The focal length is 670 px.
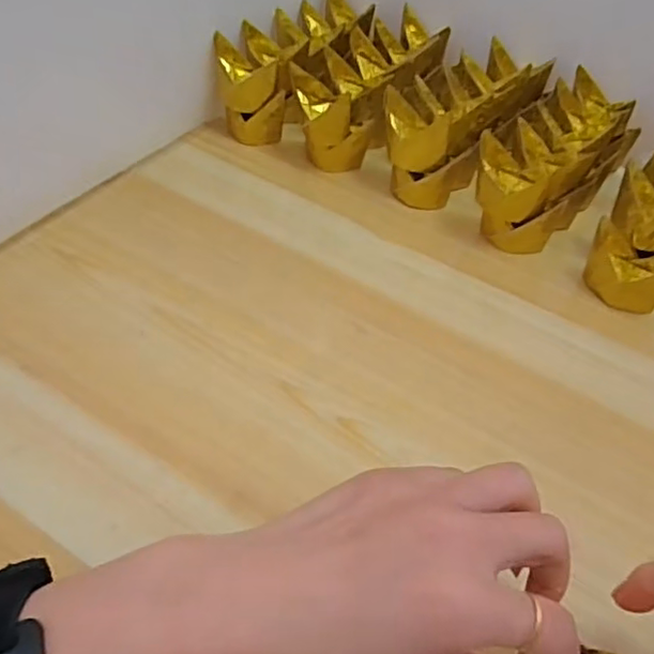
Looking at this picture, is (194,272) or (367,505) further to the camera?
(194,272)

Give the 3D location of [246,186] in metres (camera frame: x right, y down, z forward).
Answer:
(-0.057, -0.101, 0.477)

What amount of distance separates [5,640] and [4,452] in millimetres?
130

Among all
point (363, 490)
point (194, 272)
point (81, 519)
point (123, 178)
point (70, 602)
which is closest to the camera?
point (70, 602)

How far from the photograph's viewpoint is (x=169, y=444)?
0.326 m

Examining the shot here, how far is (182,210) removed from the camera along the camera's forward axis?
1.481 ft

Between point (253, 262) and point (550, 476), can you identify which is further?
point (253, 262)

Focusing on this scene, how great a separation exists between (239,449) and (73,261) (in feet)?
0.559

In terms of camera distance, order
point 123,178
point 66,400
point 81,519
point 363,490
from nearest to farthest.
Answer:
point 363,490 → point 81,519 → point 66,400 → point 123,178

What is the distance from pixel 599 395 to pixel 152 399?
23.9cm

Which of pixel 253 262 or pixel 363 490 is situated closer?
pixel 363 490

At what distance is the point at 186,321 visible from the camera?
384mm

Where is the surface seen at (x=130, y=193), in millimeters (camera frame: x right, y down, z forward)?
(-134, -92, 459)

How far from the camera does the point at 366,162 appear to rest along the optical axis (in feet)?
1.660

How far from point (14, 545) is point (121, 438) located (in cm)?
6.2

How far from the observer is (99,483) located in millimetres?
310

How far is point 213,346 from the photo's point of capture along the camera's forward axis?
1.218 feet

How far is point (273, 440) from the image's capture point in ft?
1.090

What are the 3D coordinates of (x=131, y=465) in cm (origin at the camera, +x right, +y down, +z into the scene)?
(-9.1, 6.4, 31.8)

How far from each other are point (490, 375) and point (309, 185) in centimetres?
20.4

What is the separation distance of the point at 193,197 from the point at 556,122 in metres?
0.263

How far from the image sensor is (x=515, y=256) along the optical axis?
46.1cm

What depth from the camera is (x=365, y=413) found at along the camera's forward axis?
1.142 ft
